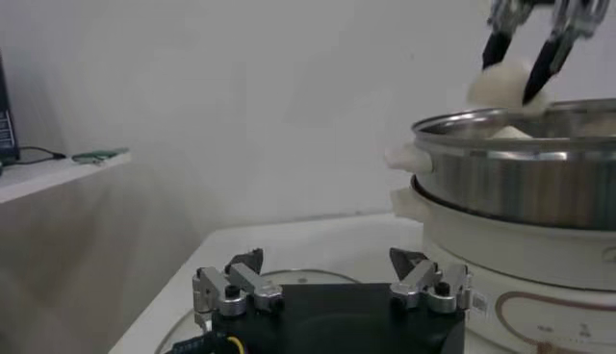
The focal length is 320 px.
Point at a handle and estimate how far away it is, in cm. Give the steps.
Position in the image: (409, 159)
Opposite edges: (384, 158), (430, 158)
Apparent span = 430 - 384 = 46 px
Real span ≈ 5.1 cm
Depth = focal length * real span / apparent span = 320 * 5.1 / 46 = 35.5 cm
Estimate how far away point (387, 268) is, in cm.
49.6
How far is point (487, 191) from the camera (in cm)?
27.9
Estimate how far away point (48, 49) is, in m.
0.676
